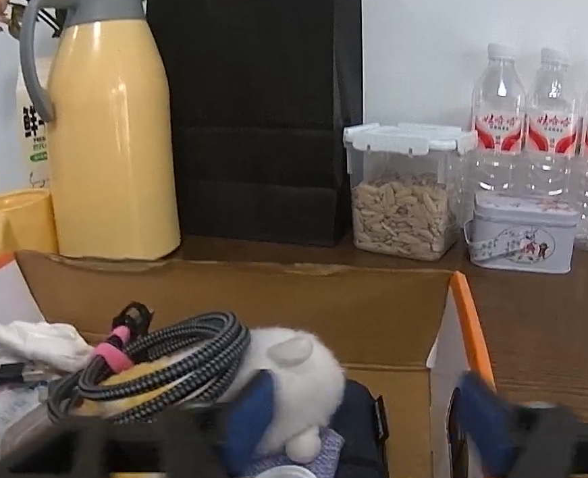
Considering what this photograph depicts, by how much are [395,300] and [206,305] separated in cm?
12.1

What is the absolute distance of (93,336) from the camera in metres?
0.353

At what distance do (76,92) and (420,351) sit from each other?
385 millimetres

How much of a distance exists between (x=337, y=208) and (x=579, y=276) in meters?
0.262

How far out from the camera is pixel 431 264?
0.485 metres

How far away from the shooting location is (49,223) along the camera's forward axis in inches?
19.96

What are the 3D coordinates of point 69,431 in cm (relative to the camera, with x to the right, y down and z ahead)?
(-4.3, 3.5, 8.3)

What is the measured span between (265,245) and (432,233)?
18.4cm

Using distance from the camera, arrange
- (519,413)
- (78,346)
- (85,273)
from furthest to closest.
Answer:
1. (85,273)
2. (78,346)
3. (519,413)

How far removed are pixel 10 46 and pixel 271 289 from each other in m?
0.812

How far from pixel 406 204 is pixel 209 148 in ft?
0.776

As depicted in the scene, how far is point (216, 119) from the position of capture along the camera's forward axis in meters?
0.561

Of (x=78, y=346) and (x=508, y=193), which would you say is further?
(x=508, y=193)

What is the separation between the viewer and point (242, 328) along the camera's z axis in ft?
0.634

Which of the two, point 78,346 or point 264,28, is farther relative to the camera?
point 264,28

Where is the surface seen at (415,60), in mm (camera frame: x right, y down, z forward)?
(139, -215, 562)

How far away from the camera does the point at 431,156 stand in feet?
1.498

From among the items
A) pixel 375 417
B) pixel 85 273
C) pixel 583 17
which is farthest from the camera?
pixel 583 17

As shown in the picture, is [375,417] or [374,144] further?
[374,144]

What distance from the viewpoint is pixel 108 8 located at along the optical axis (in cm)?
44.1

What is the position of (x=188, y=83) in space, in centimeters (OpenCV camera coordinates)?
(-12.8, -18.2, 56.5)

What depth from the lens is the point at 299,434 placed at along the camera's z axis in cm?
18.6

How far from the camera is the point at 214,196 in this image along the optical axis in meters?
0.579
